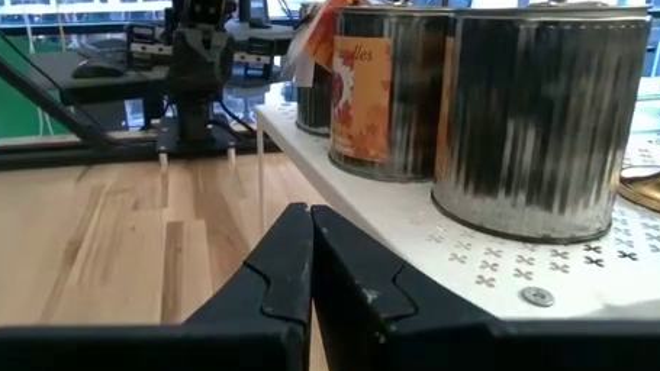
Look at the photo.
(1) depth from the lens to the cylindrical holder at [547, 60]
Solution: 17.2 centimeters
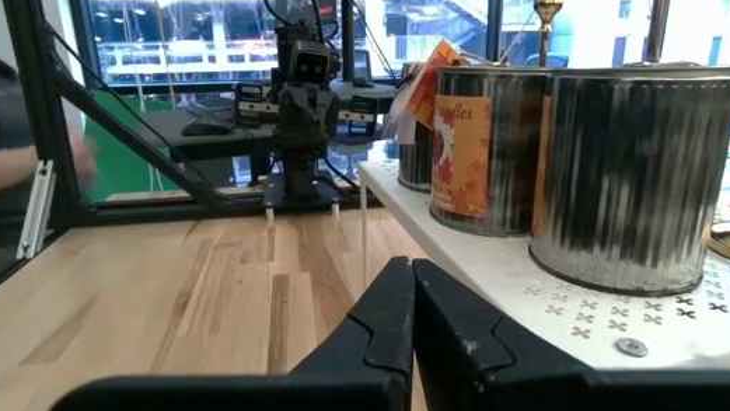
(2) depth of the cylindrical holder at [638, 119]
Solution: 17.3 centimeters
